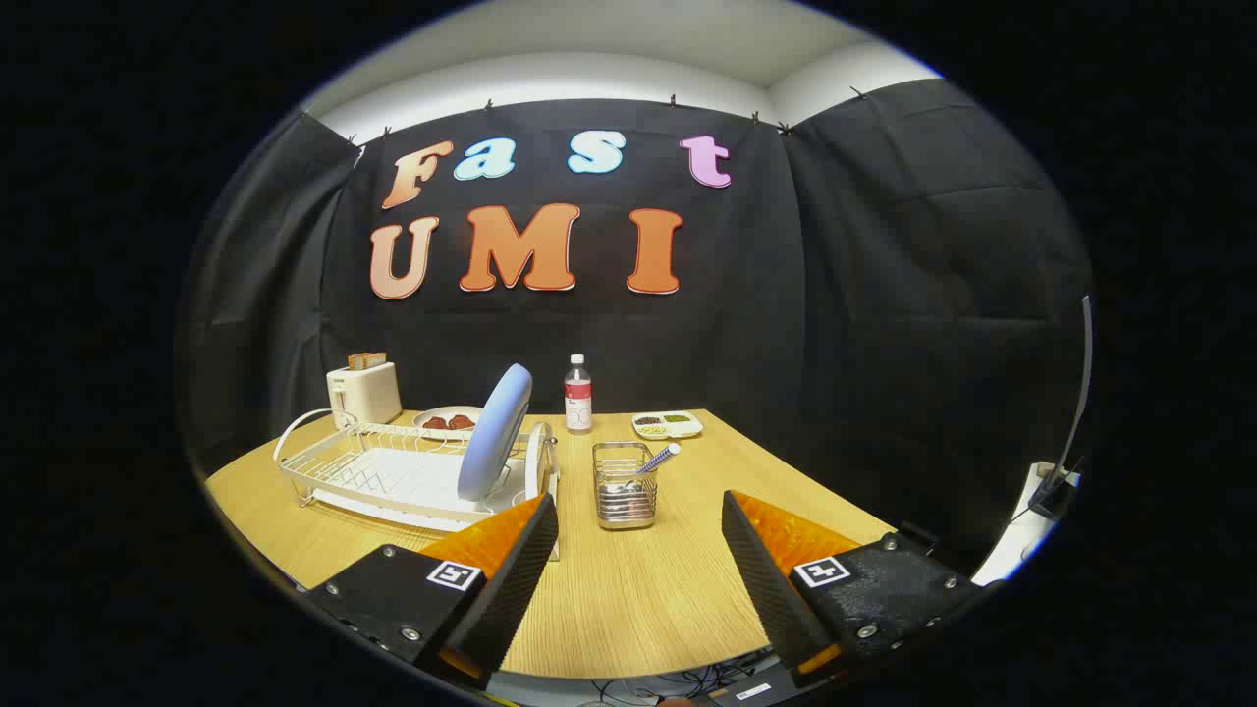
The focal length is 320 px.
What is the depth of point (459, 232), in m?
0.796
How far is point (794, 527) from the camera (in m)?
0.099
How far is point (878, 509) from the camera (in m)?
0.634
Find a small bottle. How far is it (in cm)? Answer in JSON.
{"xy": [579, 395], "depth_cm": 66.3}
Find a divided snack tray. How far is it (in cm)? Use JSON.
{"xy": [668, 424], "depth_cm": 70.2}
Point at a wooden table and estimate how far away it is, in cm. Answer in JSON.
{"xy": [637, 599], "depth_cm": 20.7}
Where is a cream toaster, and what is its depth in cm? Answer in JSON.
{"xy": [362, 392], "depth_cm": 53.2}
